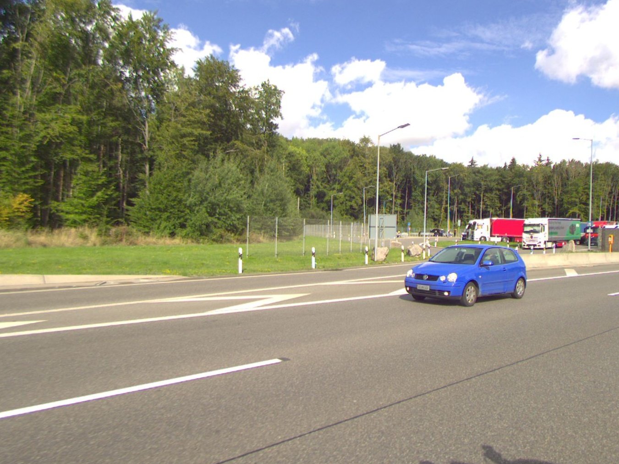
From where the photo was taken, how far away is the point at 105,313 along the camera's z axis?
362 inches

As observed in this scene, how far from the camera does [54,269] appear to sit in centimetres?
1817

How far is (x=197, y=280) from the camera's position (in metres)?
16.7

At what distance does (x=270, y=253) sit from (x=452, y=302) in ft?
61.7

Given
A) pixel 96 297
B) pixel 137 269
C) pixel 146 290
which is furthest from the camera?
pixel 137 269

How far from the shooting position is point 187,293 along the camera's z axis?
12.5m

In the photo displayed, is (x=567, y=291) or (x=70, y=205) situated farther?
(x=70, y=205)

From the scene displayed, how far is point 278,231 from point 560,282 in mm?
39576

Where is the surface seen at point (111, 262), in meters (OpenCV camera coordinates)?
(-8.85, 1.31, 20.59)

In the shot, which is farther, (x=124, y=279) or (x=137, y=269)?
(x=137, y=269)

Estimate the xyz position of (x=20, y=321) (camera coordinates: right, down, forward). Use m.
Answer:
(-5.17, 1.55, 8.30)

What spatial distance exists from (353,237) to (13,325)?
3028 cm

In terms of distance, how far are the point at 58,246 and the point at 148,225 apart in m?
9.79

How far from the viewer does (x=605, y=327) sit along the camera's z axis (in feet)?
25.5

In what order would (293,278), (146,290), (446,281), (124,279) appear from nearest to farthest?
(446,281)
(146,290)
(124,279)
(293,278)

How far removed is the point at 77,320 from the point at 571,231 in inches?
2673

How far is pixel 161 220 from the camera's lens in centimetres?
3737

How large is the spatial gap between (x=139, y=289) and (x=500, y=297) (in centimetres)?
1023

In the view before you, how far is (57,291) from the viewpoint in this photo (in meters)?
13.0

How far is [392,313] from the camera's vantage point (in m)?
9.23

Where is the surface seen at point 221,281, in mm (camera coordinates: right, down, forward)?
(-3136, 1700, 16349)

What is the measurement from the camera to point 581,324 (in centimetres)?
804
